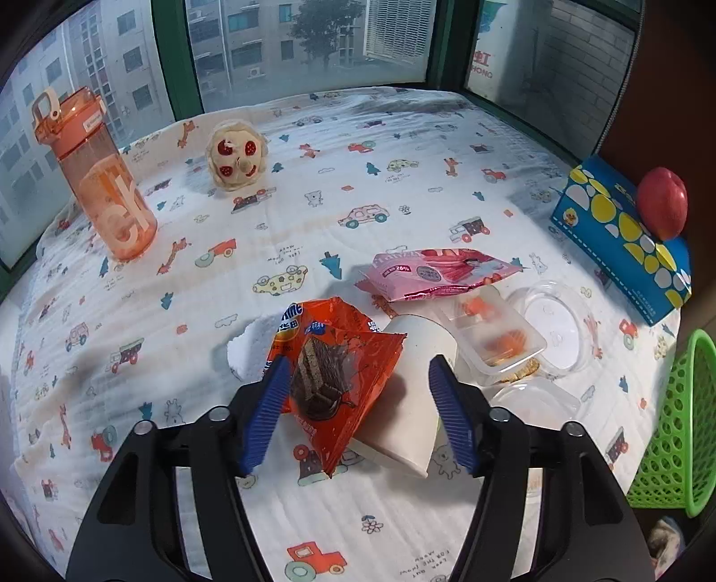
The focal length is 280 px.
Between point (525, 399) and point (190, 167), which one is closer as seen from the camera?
point (525, 399)

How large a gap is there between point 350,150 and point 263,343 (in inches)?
12.05

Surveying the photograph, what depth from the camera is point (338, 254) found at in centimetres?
25.4

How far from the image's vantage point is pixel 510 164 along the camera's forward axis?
37.3cm

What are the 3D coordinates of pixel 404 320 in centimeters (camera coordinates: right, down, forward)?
(2.7, 1.9, 16.7)

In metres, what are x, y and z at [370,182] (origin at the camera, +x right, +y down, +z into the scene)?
(0.012, -0.129, 0.319)

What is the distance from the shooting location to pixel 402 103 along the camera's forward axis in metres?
0.466

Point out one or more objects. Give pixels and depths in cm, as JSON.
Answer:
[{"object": "white paper cup", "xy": [411, 393], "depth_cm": 13.3}, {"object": "glossy pink packet", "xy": [433, 271], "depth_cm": 20.6}, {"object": "bench", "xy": [403, 147], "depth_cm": 37.5}, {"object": "crinkly orange wafer wrapper", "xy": [334, 371], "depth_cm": 11.4}]

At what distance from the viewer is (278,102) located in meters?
0.426

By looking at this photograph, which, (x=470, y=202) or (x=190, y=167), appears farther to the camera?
(x=190, y=167)

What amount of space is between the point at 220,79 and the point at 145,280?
1.268ft

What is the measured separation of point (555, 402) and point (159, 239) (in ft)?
1.454

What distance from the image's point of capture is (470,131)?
435 mm

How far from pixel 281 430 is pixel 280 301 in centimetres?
10.6

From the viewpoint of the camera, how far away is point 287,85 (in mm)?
429

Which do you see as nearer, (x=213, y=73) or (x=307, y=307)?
(x=307, y=307)

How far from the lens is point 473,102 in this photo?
0.553 metres

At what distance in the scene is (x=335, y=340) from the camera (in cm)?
12.1
